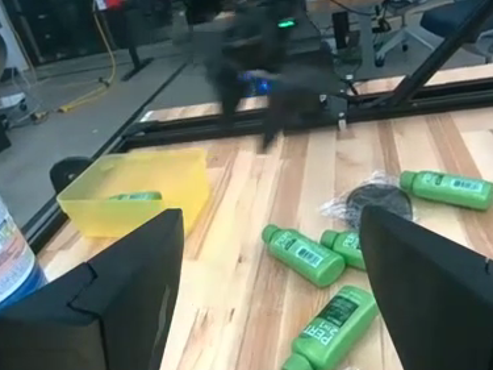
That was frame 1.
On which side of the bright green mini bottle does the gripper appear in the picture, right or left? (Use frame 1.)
left
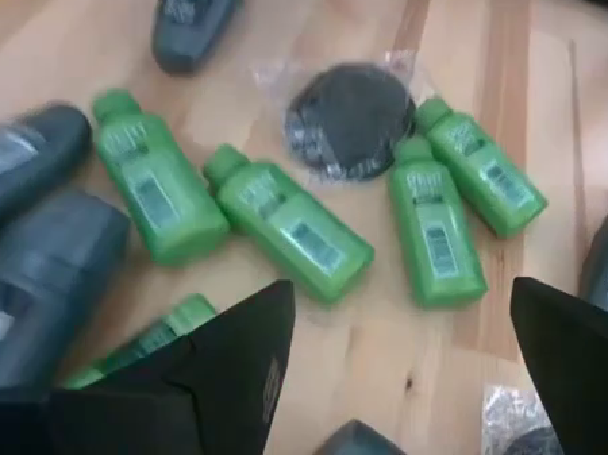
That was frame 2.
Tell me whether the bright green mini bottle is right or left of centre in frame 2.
right
